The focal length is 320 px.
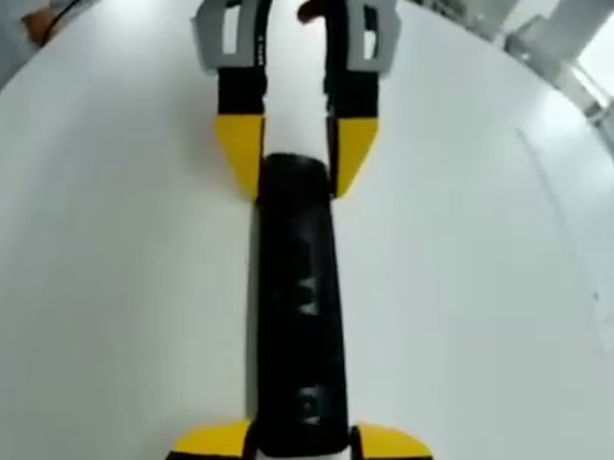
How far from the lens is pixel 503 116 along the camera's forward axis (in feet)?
1.163

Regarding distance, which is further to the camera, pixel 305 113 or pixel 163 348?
pixel 305 113

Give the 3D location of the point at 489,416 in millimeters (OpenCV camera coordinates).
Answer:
(109, 105, 143)

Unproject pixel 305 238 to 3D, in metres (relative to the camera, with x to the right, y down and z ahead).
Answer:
(-0.001, 0.004, 0.145)

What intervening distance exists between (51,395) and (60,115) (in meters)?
0.188

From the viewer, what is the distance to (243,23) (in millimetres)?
125

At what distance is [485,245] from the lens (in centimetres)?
20.9

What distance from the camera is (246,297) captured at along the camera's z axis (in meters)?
0.145

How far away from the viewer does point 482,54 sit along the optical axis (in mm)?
514

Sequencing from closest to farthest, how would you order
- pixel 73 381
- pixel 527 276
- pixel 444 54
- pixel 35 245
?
pixel 73 381 < pixel 35 245 < pixel 527 276 < pixel 444 54

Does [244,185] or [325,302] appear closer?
[325,302]

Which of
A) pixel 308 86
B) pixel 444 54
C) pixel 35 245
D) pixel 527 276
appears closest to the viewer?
pixel 35 245

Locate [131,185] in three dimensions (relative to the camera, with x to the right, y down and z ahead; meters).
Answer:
(-0.096, -0.027, 0.159)

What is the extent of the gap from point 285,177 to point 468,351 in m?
0.142

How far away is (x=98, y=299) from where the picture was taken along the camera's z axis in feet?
0.406

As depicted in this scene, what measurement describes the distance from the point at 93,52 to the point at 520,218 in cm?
41.6

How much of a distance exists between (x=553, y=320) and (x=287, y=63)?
1.026 ft

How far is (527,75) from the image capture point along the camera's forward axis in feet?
1.974

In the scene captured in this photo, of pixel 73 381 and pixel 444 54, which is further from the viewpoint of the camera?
pixel 444 54

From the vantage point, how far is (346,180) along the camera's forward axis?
164mm

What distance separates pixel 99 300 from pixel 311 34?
328 millimetres

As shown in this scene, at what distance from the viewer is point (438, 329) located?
16.3 centimetres

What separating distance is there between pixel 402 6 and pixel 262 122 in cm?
59.9
